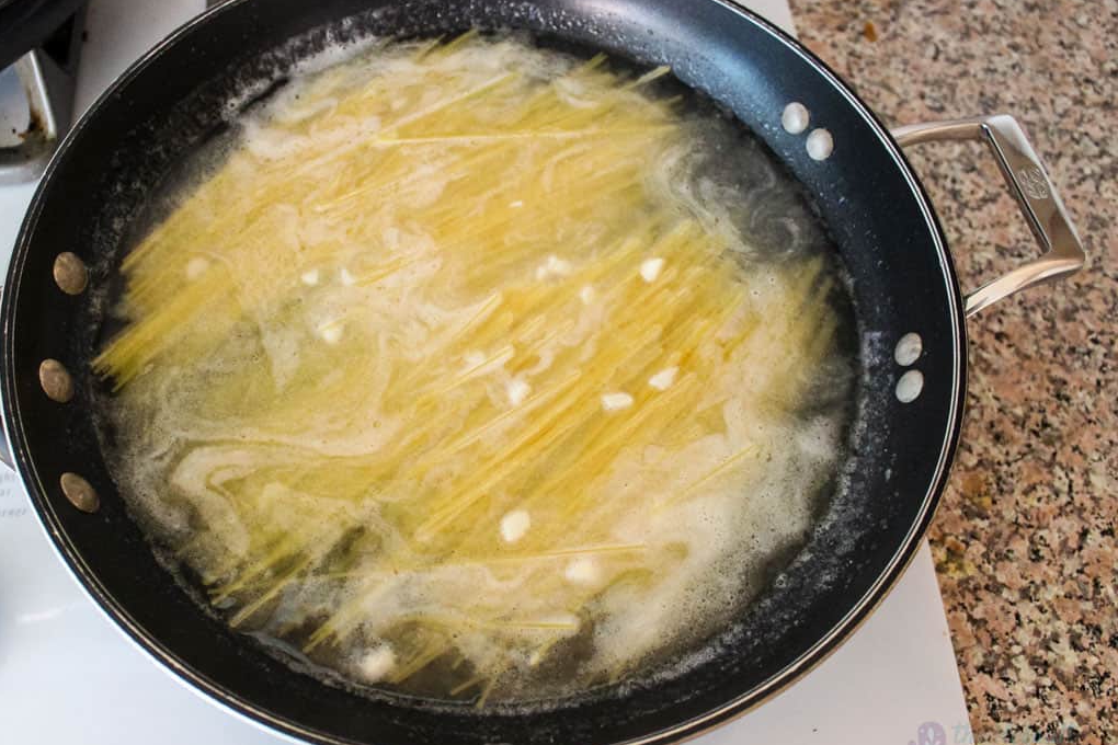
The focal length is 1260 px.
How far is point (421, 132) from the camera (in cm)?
47.8
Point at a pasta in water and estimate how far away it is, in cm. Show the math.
Position in the image: (479, 376)
Edge pixels: (94, 365), (853, 376)
Size in pixels = √((853 − 94)² + (376 − 365)²) = 759 px
Physical size ≈ 26.2 cm
Depth = focal length × physical size ÷ size in pixels = 1260 × 26.2 ÷ 759 = 43.5 cm
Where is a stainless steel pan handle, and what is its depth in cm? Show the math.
Position in the image: (1025, 195)
Edge pixels: (969, 119), (1057, 277)
Size in pixels = √((1057 − 969)² + (277 − 119)²) = 181 px
Physical size ≈ 5.8 cm
Depth = focal length × physical size ÷ size in pixels = 1260 × 5.8 ÷ 181 = 40.4 cm
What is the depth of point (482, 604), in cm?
40.0
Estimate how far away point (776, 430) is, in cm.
42.7
